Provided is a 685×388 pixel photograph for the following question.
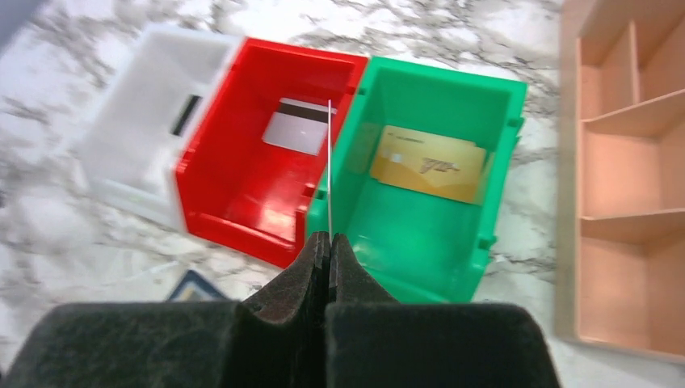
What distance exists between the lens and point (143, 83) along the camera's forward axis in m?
0.35

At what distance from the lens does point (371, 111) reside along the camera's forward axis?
0.939 ft

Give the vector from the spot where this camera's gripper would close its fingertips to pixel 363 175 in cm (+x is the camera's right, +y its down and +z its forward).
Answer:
(2.3, -3.7, 16.5)

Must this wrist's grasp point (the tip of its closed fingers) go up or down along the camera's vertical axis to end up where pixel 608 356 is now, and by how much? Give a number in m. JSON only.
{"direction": "down", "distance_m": 0.096}

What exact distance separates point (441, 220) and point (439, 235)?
1.4cm

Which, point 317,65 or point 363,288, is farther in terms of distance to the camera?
point 317,65

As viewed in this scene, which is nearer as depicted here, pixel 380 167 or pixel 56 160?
pixel 380 167

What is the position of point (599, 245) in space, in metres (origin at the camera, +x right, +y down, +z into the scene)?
(0.197, 0.038, 0.268)

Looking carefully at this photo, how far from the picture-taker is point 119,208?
1.233 ft

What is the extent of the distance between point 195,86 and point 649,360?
48.8 cm

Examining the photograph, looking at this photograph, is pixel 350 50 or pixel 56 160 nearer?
pixel 350 50

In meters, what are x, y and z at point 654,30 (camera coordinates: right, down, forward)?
(0.239, -0.128, 0.268)

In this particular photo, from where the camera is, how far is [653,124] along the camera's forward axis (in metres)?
0.26

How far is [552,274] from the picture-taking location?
0.27 m

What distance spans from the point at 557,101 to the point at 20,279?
57.3cm

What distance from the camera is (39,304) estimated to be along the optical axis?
1.163 feet

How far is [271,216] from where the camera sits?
0.33 meters

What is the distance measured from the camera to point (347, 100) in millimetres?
271

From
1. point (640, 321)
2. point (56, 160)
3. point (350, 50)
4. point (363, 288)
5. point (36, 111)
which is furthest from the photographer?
point (36, 111)

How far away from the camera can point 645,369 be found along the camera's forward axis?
0.794 feet

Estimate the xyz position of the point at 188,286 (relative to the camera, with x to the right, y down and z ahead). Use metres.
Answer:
(-0.145, 0.084, 0.325)

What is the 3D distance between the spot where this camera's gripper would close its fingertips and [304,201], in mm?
104

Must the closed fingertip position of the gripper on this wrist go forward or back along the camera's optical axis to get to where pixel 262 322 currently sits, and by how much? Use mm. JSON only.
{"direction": "back", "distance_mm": 107}

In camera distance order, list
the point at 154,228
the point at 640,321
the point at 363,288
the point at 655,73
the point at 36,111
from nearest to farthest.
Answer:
the point at 363,288 < the point at 640,321 < the point at 655,73 < the point at 154,228 < the point at 36,111

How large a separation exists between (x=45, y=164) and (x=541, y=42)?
576 millimetres

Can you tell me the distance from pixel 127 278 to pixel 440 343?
39.2 cm

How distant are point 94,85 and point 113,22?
0.355 feet
